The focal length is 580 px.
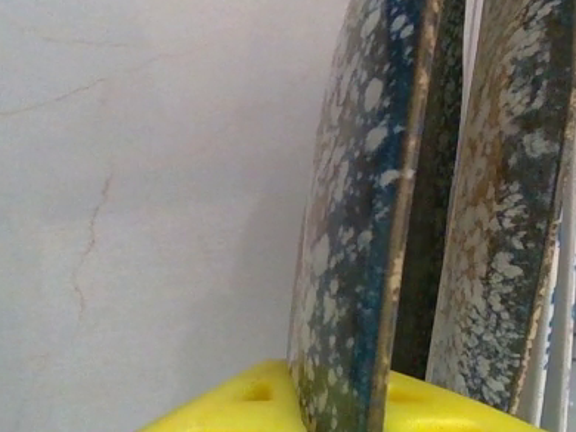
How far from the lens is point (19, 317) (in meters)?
0.36

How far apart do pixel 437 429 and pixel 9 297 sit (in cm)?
34.9

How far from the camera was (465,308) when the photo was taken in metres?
0.15

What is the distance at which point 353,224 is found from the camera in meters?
0.07

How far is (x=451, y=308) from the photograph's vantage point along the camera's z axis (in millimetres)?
157

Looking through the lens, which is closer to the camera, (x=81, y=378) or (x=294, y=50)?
(x=81, y=378)

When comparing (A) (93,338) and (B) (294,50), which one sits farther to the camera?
(B) (294,50)

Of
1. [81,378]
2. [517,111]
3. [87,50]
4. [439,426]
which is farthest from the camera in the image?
[87,50]

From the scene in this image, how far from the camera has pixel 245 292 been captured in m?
0.38

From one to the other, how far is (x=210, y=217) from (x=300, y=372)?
0.31 m

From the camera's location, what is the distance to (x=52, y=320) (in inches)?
14.44

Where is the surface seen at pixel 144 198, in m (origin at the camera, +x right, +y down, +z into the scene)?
(-0.092, -0.012, 0.383)

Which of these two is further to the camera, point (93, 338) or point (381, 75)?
point (93, 338)

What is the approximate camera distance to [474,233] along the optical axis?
151mm

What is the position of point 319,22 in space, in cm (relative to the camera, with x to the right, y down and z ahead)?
(2.3, -14.1, 41.5)

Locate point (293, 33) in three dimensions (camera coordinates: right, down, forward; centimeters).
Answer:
(0.4, -13.2, 41.2)

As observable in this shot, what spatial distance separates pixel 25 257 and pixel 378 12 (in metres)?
0.34

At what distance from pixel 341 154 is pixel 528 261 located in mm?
75

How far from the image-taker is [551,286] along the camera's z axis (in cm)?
14.7

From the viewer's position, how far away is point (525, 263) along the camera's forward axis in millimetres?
134

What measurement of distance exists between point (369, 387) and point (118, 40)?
379mm

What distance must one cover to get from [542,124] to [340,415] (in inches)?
3.90

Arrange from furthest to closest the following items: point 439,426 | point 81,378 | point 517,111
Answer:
1. point 81,378
2. point 517,111
3. point 439,426
